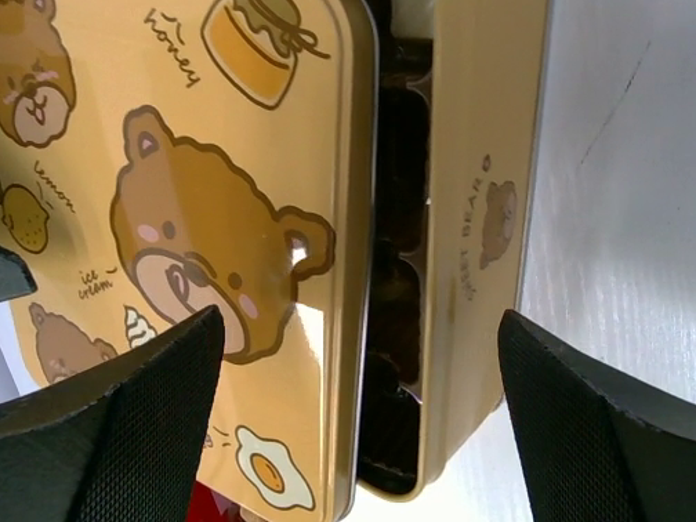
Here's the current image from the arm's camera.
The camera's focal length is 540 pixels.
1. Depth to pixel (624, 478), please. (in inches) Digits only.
3.0
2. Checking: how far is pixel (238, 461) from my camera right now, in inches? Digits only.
7.2
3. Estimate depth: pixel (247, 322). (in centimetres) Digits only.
15.8
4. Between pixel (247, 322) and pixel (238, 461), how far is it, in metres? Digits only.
0.056
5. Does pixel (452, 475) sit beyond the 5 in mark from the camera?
Yes.
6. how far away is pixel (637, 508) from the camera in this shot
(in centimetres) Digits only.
7.2
